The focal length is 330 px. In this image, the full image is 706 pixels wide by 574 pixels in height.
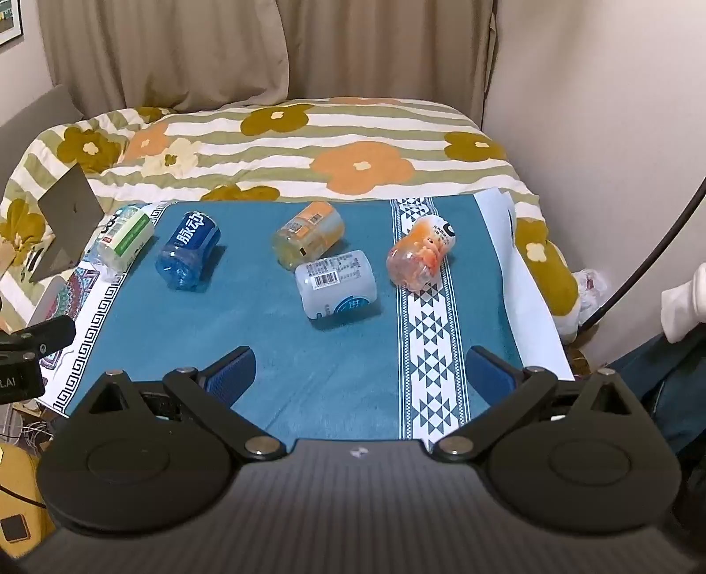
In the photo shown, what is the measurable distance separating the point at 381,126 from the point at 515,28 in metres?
0.686

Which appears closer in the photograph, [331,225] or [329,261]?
[329,261]

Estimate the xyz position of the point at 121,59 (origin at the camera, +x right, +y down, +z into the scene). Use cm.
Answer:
(-114.6, -103.8, 101.6)

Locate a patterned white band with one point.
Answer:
(430, 336)

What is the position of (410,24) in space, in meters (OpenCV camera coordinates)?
(0.223, -1.072, 1.102)

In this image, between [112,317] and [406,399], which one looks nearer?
[406,399]

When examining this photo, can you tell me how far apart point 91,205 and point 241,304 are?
2.720 feet

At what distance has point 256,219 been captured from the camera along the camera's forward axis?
476 millimetres

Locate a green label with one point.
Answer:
[124, 239]

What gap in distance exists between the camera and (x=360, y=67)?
4.161ft

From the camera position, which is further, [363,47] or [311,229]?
[363,47]

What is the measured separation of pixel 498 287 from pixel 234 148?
37.67 inches

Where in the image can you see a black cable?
[658,250]

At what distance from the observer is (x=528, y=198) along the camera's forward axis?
0.749m

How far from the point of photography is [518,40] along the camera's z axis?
2.898 feet

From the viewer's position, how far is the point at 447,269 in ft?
1.360

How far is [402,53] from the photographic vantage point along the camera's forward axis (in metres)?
1.214

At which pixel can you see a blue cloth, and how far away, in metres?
(265,331), 0.353 metres

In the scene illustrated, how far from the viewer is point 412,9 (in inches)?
41.10

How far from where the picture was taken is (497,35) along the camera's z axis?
1019 millimetres

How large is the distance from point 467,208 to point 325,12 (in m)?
1.182
